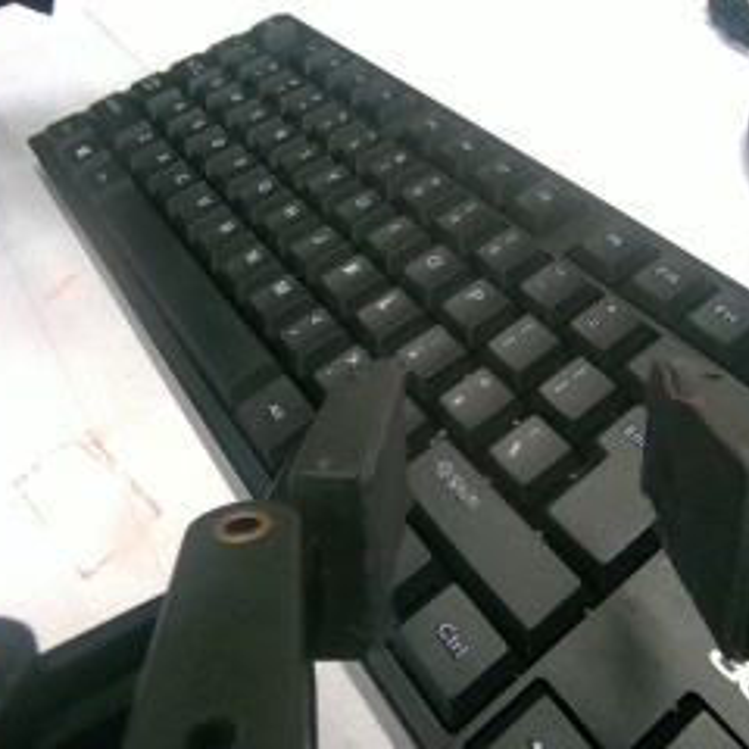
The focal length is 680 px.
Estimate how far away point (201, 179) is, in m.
0.235
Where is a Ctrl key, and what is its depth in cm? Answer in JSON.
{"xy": [450, 650], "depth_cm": 12.7}
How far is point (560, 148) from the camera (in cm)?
25.4
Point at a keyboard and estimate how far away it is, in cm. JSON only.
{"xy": [329, 232], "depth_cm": 20.4}
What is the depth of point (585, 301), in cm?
17.7
